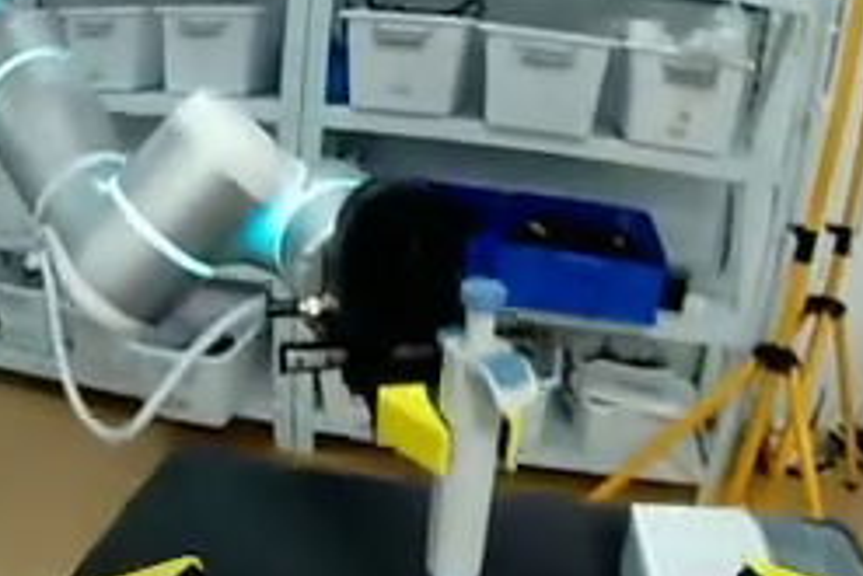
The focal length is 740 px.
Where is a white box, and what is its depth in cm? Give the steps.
Location: (543, 75)
Edge pixels: (488, 75), (599, 88)
Apparent span = √((599 − 488)² + (88 − 75)²) = 112 px
True span ≈ 24.3 cm
Depth = focal length × true span / apparent span = 740 × 24.3 / 112 = 160.6 cm
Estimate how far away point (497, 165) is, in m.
2.225
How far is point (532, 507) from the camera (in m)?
0.664
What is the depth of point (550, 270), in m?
1.696
